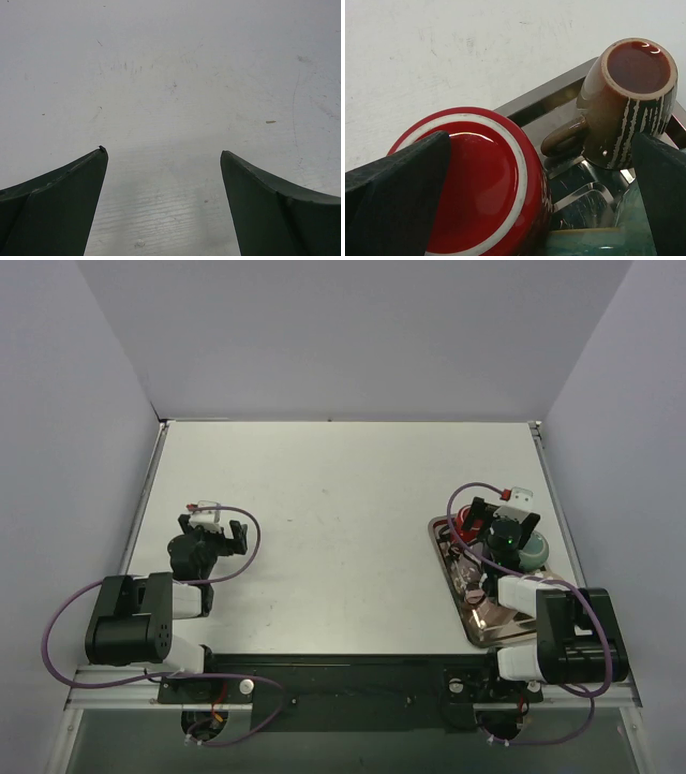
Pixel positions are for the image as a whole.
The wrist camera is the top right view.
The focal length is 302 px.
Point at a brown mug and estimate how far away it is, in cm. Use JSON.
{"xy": [629, 103], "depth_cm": 15.7}
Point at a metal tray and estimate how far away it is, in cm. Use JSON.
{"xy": [537, 99], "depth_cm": 24.5}
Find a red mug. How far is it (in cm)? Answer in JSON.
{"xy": [476, 195], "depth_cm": 13.2}
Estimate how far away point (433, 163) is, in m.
0.126
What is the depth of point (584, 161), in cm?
22.8
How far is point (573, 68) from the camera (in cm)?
26.9
